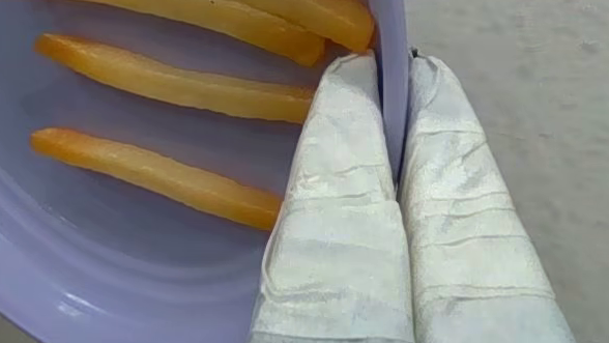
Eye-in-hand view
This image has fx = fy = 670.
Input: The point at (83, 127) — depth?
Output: It's 19.7 cm away.
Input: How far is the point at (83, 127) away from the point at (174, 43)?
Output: Straight line: 4.7 cm.
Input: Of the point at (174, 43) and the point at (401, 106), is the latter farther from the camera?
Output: No
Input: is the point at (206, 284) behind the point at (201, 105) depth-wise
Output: Yes
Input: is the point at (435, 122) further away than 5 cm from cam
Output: Yes
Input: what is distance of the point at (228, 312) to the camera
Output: I'd say 18.5 cm.
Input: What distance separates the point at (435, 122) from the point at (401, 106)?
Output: About 0.8 cm.
